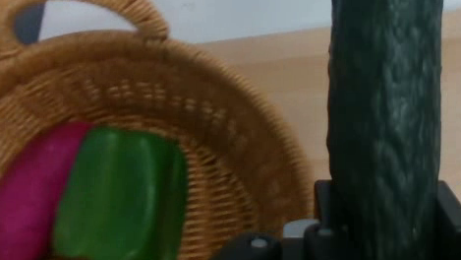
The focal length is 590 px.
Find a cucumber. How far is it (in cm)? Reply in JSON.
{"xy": [389, 96], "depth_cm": 15.0}
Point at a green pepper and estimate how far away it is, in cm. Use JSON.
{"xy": [120, 205], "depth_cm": 31.6}
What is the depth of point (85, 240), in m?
0.310
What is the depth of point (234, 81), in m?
0.319
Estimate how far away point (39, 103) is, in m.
0.375
